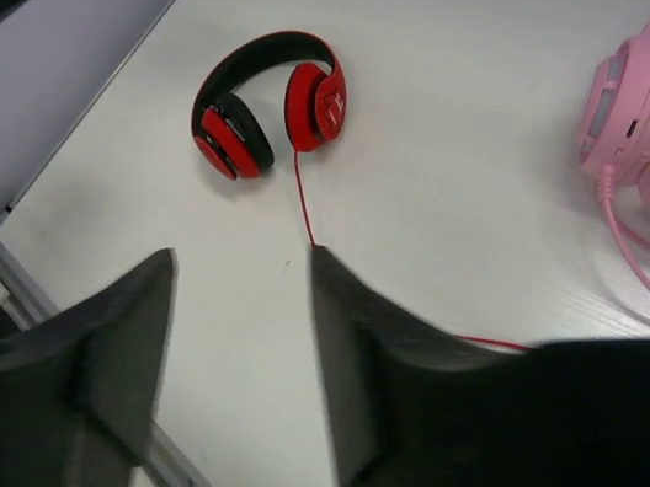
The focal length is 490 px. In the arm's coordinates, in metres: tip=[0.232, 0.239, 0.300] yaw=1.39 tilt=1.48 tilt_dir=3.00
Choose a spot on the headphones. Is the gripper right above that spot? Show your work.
Headphones: at (227, 133)
Going straight down, the gripper lands at: (419, 409)
Error right in the picture ≈ -0.113 m
Error up in the picture ≈ 0.233 m
Picture right, in the arm's axes = (cos(yaw), sin(yaw)) = (cos(1.39), sin(1.39)) = (0.180, 0.984)
Picture up, in the arm's axes = (-sin(yaw), cos(yaw)) = (-0.984, 0.180)
Move = error right · picture right + error up · picture up = -0.113 · (0.180, 0.984) + 0.233 · (-0.984, 0.180) = (-0.250, -0.069) m
Goal = tip + move = (0.232, 0.239) + (-0.250, -0.069) = (-0.018, 0.170) m
Distance to move = √((-0.250)² + (-0.069)²) = 0.259 m
Lined up (within 0.02 m)? 0.259 ≥ 0.02, so no
